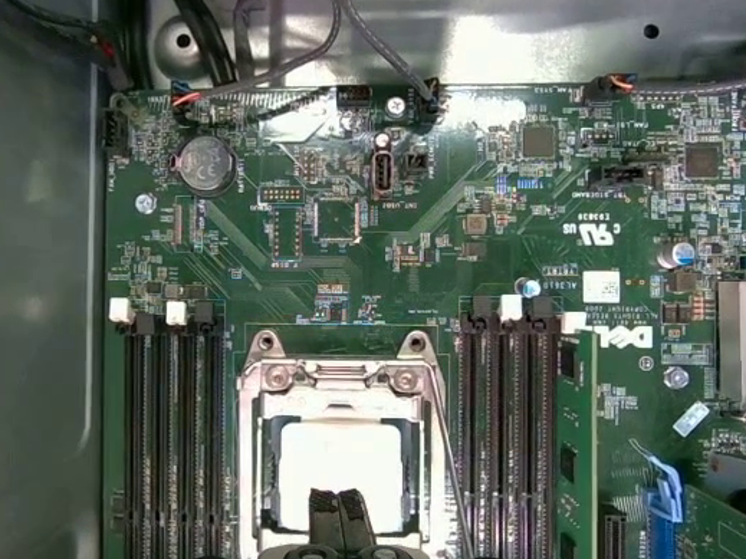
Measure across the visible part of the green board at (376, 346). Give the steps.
Physical size ≈ 22.4 cm
Endpoints: (105, 345), (715, 348)
Size in the image = √((715 − 105)² + (348 − 345)²) = 610 px
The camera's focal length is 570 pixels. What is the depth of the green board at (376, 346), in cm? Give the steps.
Distance = focal length × physical size ÷ size in the image = 570 × 22.4 ÷ 610 = 20.9 cm
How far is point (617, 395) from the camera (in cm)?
20.4
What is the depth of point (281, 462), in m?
0.204
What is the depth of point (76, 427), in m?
0.203
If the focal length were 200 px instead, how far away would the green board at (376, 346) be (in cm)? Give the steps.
Distance = focal length × physical size ÷ size in the image = 200 × 22.4 ÷ 610 = 7.3 cm
